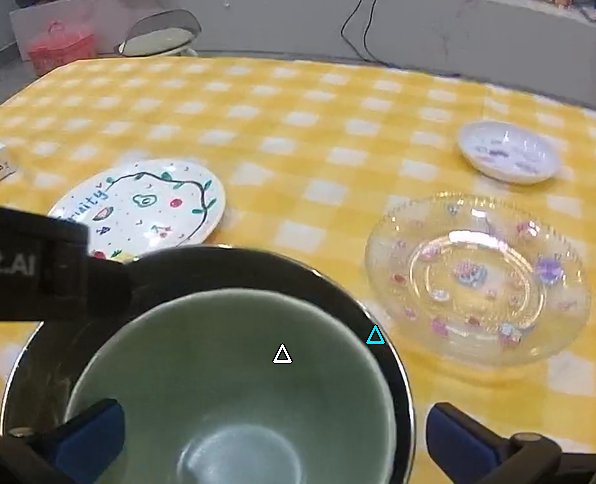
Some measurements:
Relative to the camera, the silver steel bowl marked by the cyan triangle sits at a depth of 13.1 centimeters.
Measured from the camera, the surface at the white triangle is 13.7 centimeters away.
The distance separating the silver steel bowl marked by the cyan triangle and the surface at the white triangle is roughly 2.7 centimeters.
